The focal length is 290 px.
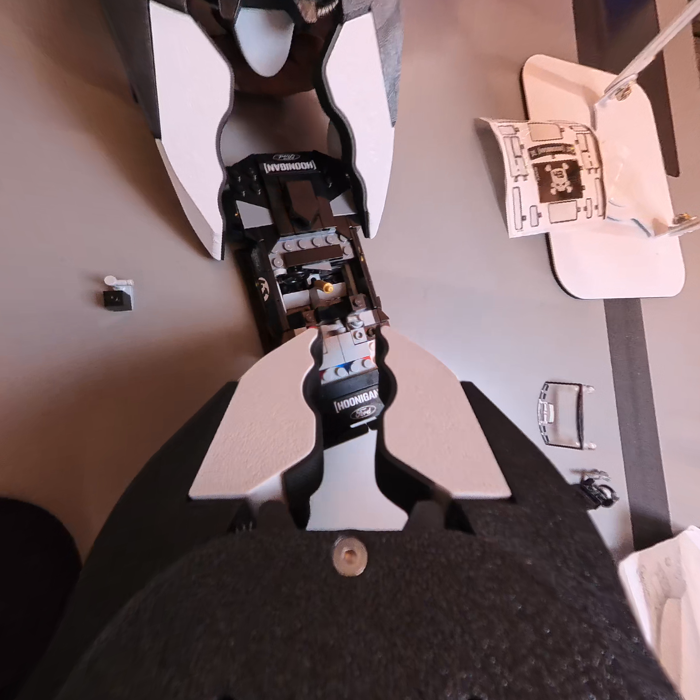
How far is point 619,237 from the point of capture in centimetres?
26.9

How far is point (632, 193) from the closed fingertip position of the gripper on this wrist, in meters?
0.32

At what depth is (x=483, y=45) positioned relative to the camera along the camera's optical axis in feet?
0.83

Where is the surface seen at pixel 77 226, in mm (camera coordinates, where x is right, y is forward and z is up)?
(-142, 153, 64)

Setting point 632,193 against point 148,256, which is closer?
point 148,256

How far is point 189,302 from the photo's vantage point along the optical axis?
16.4 centimetres

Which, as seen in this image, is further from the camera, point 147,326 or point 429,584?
point 147,326

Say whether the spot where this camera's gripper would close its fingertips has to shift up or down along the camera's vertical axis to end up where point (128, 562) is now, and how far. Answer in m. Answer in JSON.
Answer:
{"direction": "down", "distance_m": 0.046}

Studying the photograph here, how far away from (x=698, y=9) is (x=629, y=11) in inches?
7.72

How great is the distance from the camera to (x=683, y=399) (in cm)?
27.5

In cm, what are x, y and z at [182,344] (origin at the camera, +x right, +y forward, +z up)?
(-9.1, 16.0, 0.3)

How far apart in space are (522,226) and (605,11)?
298 millimetres

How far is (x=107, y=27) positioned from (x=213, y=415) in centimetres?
24.2

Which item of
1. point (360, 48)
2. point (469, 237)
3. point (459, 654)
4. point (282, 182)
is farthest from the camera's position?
point (469, 237)

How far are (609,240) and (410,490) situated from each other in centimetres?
32.2

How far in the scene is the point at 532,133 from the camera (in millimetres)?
238

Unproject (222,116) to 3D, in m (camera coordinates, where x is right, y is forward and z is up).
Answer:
(-0.054, 0.124, 0.099)

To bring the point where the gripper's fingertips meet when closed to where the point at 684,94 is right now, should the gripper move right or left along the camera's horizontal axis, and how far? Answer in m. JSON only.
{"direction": "right", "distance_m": 0.383}

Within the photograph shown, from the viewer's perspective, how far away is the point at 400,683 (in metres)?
0.04

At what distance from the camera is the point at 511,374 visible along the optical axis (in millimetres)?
222

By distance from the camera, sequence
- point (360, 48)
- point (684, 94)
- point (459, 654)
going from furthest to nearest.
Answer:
point (684, 94) > point (360, 48) > point (459, 654)

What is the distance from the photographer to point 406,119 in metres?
0.22

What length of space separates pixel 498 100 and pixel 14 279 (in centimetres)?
35.7

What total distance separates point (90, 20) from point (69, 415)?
22.0cm

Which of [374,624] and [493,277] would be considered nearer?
[374,624]

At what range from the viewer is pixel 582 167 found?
24.7 centimetres

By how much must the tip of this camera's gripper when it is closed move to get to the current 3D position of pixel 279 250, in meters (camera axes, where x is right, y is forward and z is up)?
(-0.037, 0.012, 0.045)
